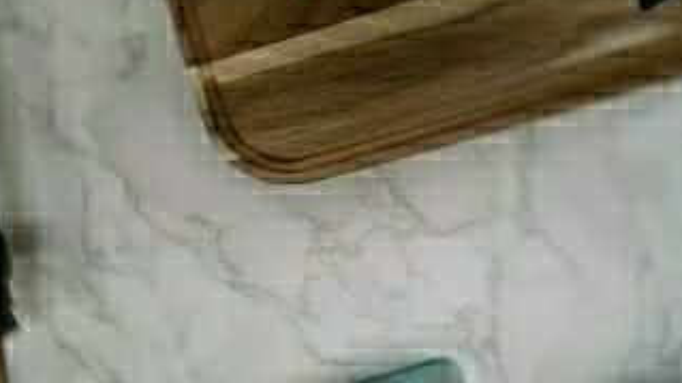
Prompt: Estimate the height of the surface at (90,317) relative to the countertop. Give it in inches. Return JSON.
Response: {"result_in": 0.0}

